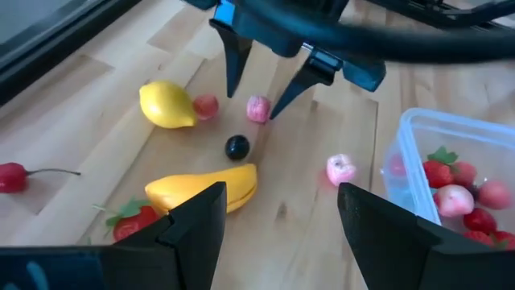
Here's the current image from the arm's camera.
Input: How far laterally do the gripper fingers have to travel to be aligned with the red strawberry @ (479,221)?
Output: For the red strawberry @ (479,221): 20.1 centimetres to the right.
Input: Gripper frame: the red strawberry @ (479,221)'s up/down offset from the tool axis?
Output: Move 9.6 centimetres down.
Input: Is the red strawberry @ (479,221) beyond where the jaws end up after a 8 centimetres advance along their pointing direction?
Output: yes
